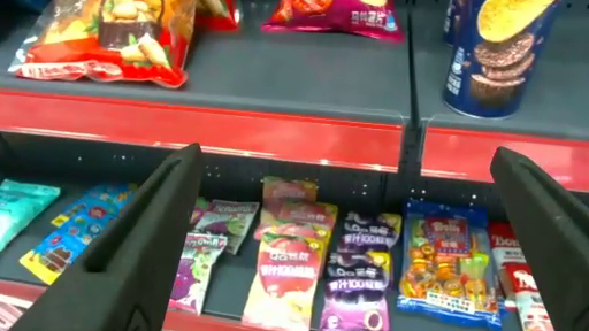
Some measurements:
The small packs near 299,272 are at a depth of 63.7 cm.
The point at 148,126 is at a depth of 36.3 cm.
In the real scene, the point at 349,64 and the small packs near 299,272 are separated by 37.8 cm, point to point.
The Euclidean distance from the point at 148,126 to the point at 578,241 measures 34.9 cm.
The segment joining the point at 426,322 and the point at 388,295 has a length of 7.0 cm.
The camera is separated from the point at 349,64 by 39.3 cm.
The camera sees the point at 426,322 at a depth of 57.6 cm.
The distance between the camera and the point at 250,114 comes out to 33.1 cm.
